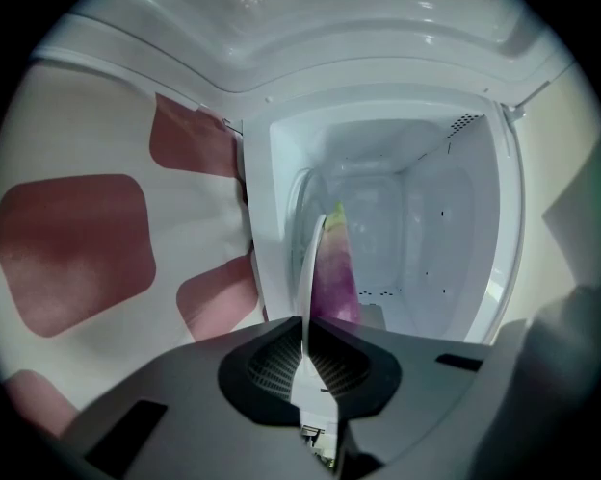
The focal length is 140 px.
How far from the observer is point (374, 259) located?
1.094 ft

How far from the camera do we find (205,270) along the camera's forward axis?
0.099 m

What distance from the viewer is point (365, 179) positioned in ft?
0.993

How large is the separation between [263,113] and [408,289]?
0.374m

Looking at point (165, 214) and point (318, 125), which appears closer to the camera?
point (165, 214)

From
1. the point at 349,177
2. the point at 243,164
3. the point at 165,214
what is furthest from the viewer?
the point at 349,177

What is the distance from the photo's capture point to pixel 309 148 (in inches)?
6.39

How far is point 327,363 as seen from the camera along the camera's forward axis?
7.6 centimetres

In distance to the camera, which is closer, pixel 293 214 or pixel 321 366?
pixel 321 366

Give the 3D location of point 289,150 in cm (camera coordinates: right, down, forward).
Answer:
(-1.1, -8.8, 12.9)

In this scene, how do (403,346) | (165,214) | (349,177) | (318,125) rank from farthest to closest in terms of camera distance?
1. (349,177)
2. (318,125)
3. (165,214)
4. (403,346)

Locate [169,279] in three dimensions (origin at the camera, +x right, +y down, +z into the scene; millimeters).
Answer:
(-84, 25, 72)

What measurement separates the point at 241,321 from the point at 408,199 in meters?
0.354

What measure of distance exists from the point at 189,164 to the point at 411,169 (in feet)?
1.080

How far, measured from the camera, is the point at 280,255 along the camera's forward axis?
0.411 feet

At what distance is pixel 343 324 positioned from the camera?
0.085 meters

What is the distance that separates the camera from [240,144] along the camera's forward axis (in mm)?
129

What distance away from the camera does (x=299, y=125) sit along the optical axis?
10.6cm

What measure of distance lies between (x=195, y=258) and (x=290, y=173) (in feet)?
0.365

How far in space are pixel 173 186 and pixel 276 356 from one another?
4.93 inches

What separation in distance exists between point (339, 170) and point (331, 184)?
0.040m

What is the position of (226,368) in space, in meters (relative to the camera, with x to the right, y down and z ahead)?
(-0.030, 0.052, 0.042)

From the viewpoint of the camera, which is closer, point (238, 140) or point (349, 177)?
point (238, 140)
